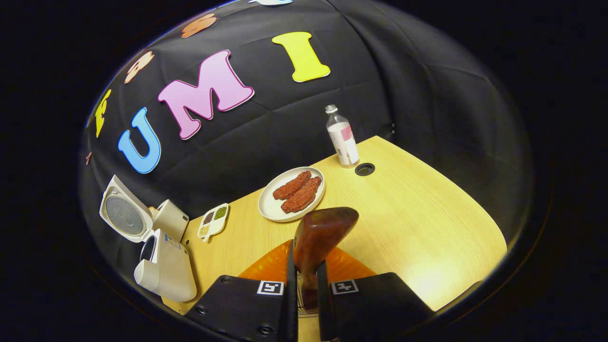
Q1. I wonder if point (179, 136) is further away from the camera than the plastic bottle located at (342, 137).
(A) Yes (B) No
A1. A

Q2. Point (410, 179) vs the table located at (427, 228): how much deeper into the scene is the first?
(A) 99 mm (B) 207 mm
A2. A

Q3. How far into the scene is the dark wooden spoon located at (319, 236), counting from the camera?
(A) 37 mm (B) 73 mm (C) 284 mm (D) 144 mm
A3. B

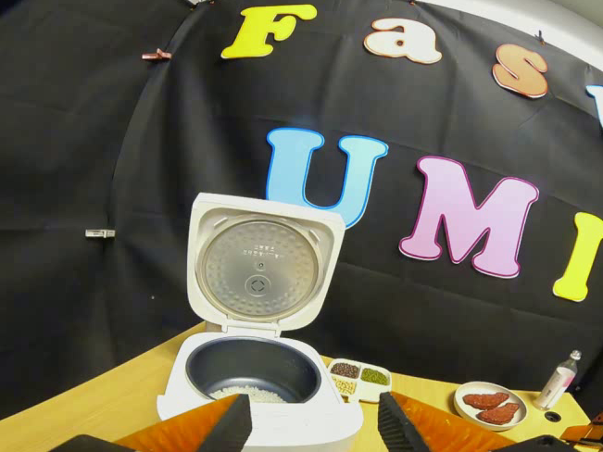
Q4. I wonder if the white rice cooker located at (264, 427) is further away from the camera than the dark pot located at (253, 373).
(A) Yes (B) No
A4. B

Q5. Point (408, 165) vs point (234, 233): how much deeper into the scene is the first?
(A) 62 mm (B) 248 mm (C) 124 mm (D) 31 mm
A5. B

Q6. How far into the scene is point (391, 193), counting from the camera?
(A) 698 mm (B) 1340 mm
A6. A

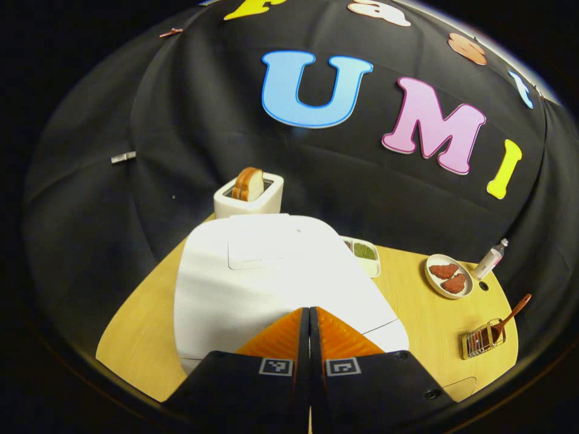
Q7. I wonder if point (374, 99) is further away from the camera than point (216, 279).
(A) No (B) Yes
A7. B

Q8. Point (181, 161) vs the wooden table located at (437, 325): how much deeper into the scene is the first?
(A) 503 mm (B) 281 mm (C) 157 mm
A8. B

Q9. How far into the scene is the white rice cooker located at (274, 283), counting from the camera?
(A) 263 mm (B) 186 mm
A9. B

